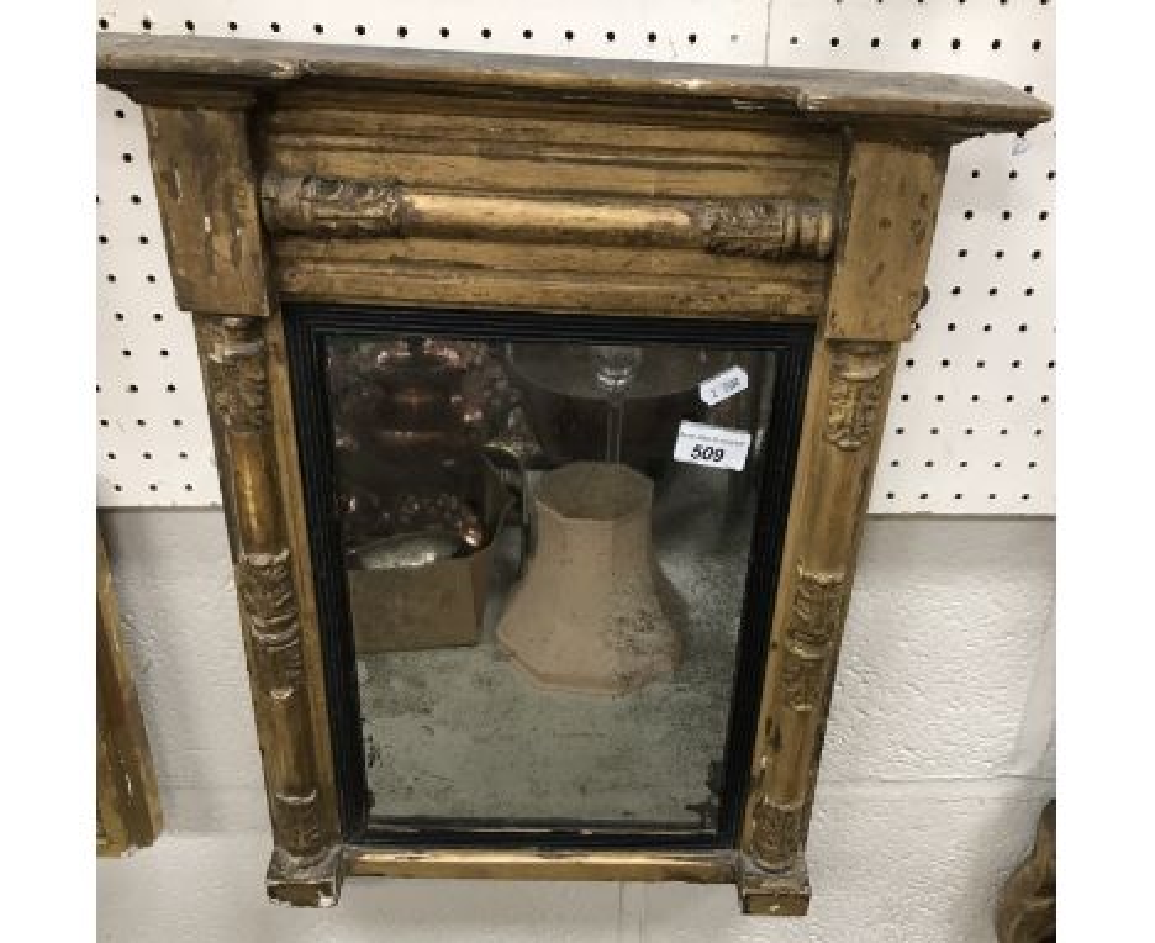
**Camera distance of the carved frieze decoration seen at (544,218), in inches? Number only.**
40

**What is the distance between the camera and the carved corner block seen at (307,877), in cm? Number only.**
123

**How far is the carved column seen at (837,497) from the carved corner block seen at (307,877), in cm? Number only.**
49

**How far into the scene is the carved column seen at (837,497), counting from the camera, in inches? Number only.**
43

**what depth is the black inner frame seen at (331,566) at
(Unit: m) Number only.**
1.15

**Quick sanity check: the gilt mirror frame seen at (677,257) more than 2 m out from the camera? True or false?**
false

